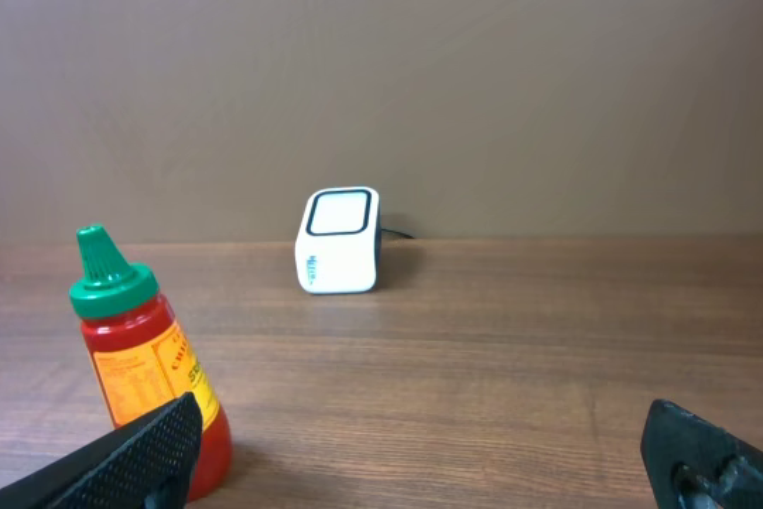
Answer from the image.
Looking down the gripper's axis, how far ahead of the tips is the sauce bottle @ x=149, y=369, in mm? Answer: approximately 138 mm
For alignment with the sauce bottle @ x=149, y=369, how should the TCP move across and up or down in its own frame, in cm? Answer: left by 15.9 cm / down by 9.9 cm
